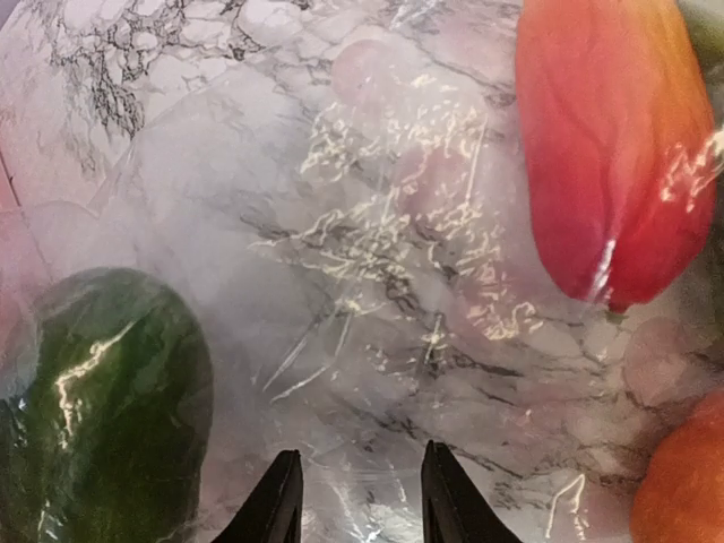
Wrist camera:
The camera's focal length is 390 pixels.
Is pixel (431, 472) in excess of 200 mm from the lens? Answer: No
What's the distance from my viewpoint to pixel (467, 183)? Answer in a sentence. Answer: In this image, the depth of pixel (467, 183) is roughly 112 mm.
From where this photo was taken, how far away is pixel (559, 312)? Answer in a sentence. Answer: From the lens, pixel (559, 312) is about 102 mm away.
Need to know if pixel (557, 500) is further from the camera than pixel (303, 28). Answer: No
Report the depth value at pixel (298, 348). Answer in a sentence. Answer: The distance from the camera to pixel (298, 348) is 121 mm.
